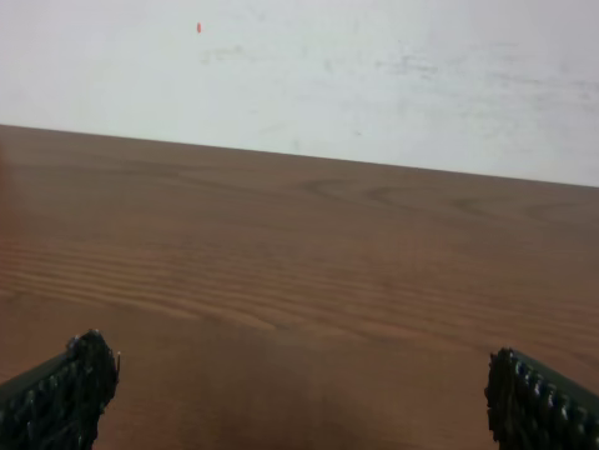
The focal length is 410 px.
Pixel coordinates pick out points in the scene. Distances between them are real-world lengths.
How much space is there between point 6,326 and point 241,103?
0.39m

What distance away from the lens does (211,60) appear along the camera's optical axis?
0.54 m

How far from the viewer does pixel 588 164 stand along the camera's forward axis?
0.56 metres

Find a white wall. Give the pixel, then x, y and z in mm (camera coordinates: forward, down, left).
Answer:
(336,75), at (534, -197, -48)

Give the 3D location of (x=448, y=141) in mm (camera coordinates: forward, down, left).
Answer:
(566, -116, -209)

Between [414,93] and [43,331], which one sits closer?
[43,331]

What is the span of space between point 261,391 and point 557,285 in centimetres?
30.5

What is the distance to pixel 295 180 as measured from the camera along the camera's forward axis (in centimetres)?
53.2

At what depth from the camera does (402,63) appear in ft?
1.70

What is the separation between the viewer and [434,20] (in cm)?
49.1

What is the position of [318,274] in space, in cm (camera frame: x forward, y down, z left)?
(37.5, 4.5, -1.8)

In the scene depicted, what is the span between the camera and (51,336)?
29.3 cm

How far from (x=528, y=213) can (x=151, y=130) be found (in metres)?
0.53

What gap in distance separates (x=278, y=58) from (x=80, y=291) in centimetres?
37.0

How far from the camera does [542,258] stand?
425 millimetres

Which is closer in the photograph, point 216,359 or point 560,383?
point 560,383

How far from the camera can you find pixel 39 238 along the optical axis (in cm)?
39.0

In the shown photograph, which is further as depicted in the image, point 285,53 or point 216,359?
point 285,53
